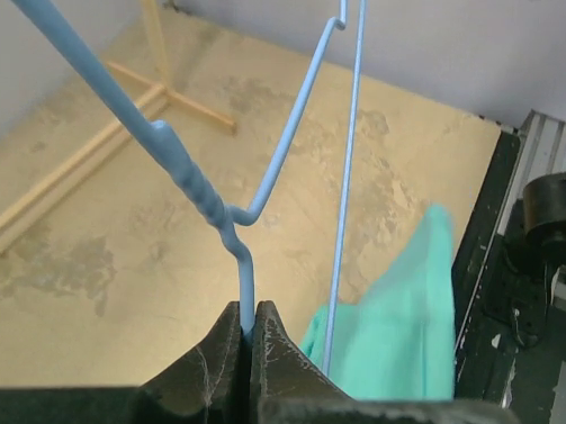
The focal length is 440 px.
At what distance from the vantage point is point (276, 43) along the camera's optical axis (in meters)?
0.891

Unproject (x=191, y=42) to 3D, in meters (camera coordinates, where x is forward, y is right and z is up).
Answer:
(0.845, -0.173, 0.321)

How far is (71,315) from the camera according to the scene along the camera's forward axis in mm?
528

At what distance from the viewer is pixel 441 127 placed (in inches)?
28.92

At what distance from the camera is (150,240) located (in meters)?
0.593

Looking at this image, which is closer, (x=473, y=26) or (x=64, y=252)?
(x=64, y=252)

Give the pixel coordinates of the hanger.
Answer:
(194, 179)

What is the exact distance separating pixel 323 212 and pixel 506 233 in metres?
0.256

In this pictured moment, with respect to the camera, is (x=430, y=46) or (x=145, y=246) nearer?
(x=145, y=246)

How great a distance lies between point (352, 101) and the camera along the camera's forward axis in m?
0.735

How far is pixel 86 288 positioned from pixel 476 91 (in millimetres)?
692

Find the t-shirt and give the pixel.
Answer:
(406, 314)

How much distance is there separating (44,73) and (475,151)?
2.363ft

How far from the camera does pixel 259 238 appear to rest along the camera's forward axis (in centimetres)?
60.0

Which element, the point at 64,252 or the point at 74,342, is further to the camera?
the point at 64,252

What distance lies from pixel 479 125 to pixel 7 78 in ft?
2.498

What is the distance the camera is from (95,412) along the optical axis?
0.032m

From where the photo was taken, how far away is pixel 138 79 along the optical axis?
2.447ft

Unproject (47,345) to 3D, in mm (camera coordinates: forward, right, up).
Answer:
(506, -281, -160)
